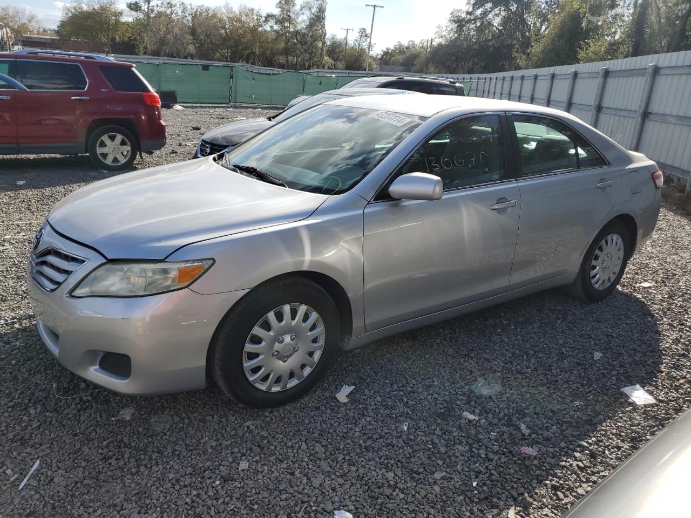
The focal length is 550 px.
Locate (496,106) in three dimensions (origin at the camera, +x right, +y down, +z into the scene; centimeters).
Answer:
(108, -109, 395)

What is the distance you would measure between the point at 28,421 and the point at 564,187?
3.77m

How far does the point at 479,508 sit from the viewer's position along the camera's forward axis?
251 centimetres

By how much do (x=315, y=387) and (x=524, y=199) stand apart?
193 cm

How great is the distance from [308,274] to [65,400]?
1514mm

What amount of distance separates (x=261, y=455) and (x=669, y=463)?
185 cm

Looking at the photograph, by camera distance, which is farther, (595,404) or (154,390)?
(595,404)

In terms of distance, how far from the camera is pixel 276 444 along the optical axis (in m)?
2.84

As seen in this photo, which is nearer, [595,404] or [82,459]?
[82,459]

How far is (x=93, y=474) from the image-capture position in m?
2.55

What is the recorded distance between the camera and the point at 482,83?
3375cm

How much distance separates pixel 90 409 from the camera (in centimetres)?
300

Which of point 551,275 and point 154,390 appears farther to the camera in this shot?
point 551,275

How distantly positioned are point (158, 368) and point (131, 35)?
8392cm

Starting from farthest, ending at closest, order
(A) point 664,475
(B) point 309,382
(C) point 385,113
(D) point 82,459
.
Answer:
(C) point 385,113 → (B) point 309,382 → (D) point 82,459 → (A) point 664,475

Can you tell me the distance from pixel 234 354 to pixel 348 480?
83 centimetres

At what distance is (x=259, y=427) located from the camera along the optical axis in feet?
9.69

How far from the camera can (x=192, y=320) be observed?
263 centimetres

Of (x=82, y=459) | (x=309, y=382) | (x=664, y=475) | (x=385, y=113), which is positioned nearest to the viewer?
(x=664, y=475)

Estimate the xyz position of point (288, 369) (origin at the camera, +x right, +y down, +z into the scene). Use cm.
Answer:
(-32, 61, 303)

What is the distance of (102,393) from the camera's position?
3143 mm

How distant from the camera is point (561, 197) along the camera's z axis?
4.10 meters

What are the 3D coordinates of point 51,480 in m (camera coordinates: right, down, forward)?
(-1.33, 1.00, 2.50)
